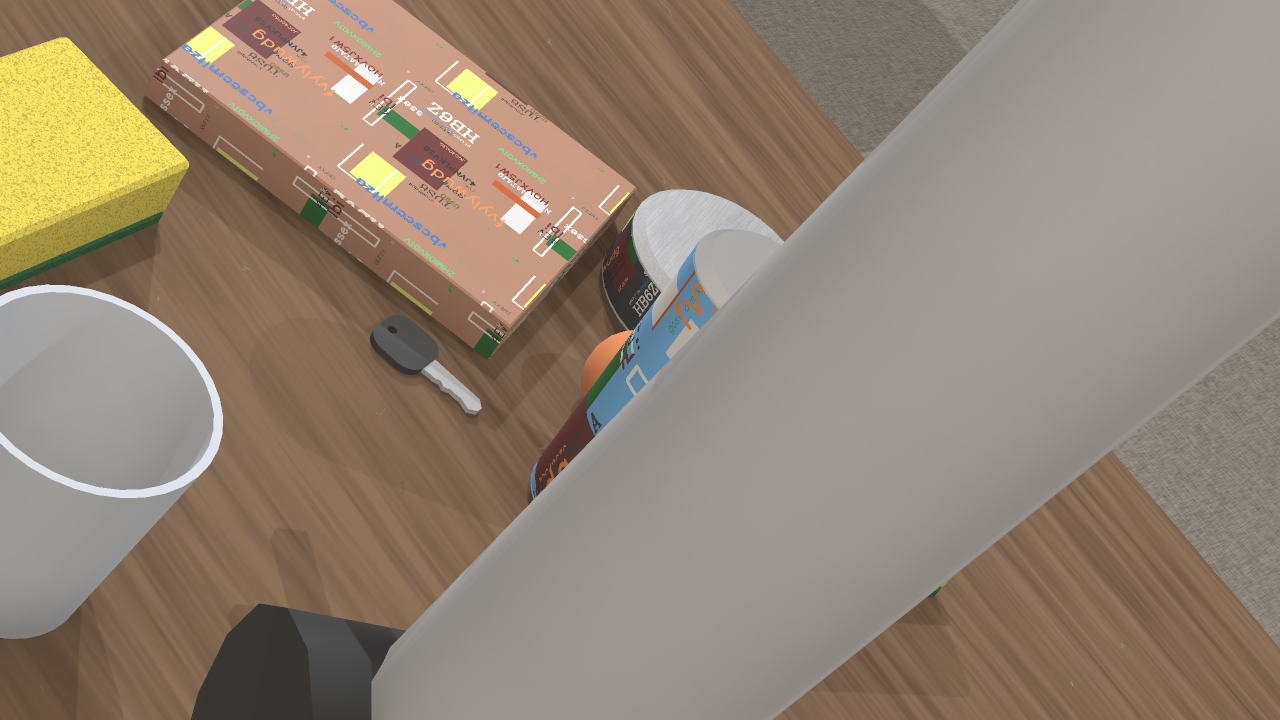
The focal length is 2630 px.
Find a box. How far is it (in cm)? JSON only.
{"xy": [397, 153], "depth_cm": 104.9}
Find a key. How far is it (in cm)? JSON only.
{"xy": [418, 357], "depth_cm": 100.2}
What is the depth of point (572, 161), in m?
1.10
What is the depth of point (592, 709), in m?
0.61
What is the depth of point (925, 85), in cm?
278.7
